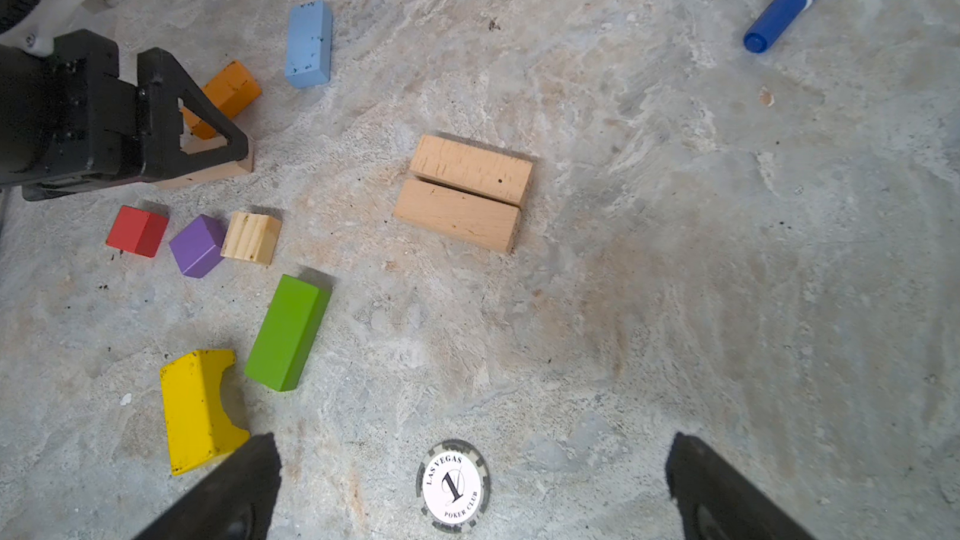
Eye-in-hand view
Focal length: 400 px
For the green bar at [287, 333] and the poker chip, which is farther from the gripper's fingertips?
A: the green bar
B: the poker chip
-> A
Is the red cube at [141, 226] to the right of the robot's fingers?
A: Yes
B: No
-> B
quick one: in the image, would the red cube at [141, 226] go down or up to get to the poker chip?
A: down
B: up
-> A
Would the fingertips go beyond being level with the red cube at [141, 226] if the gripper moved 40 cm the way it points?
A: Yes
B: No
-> A
